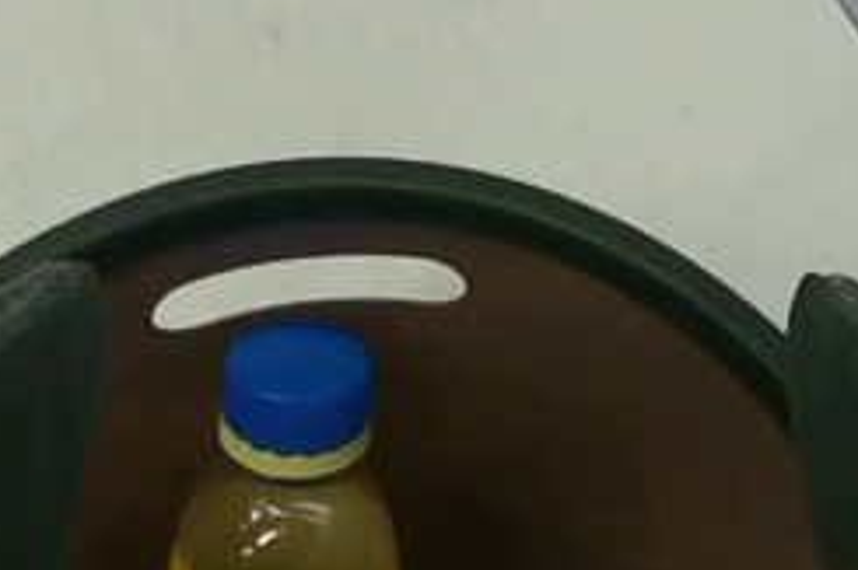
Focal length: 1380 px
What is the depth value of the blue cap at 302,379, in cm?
about 27.1 centimeters
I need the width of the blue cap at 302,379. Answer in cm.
about 2.9 centimeters
